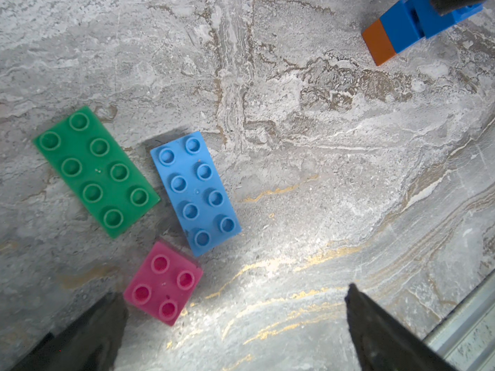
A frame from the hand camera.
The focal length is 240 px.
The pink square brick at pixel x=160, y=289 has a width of 0.03 meters.
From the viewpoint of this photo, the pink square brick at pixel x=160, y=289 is 0.13 meters away.
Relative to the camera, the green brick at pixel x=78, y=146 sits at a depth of 0.12 meters.
